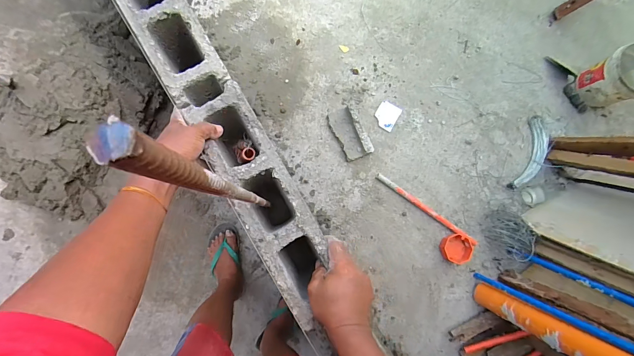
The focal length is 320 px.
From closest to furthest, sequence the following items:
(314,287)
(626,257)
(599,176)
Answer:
(314,287) → (626,257) → (599,176)

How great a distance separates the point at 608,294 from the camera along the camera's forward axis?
94.7 centimetres

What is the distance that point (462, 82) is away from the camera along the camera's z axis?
132.8cm

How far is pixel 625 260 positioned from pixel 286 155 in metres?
1.138

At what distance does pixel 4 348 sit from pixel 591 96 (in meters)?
1.790

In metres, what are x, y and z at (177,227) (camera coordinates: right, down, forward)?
(-0.501, 0.179, 1.136)

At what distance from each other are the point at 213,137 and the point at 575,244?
1.198 meters

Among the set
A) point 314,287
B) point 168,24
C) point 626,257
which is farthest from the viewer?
point 626,257

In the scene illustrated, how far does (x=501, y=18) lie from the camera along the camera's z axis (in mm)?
1370

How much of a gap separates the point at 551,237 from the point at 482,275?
0.884 ft

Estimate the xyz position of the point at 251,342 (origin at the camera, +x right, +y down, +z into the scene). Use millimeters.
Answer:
(-230, 582, 1120)

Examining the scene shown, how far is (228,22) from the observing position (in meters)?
1.227

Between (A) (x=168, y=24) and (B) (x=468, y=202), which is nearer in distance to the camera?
(A) (x=168, y=24)

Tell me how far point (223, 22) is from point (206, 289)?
1003mm

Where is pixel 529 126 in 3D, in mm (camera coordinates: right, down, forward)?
(890, -214, 1328)

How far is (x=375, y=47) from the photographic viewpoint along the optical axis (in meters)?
1.286

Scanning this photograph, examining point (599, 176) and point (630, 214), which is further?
point (599, 176)

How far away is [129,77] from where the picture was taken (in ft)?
3.488

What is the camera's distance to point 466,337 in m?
1.141

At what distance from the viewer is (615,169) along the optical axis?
107.1 cm

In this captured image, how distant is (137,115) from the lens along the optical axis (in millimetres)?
1090

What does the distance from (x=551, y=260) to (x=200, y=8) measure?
1626 mm
